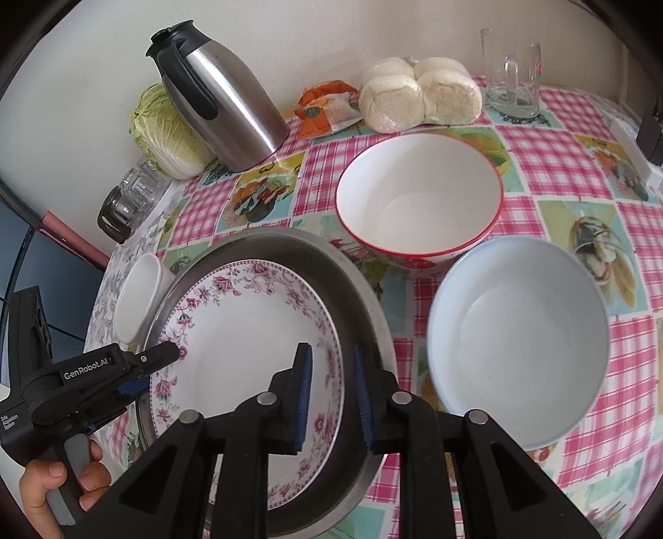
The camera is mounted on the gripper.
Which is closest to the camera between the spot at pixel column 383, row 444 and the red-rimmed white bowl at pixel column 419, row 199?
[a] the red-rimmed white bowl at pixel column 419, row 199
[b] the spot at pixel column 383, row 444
b

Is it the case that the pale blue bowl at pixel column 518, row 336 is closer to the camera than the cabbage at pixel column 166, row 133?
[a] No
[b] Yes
b

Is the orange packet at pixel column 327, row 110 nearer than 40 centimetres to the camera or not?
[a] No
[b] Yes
b

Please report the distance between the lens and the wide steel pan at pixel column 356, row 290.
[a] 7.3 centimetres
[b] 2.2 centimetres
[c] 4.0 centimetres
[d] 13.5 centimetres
d

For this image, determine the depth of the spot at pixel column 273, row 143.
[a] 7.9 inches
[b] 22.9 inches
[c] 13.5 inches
c

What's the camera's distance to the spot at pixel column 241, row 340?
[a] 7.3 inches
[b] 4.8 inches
a

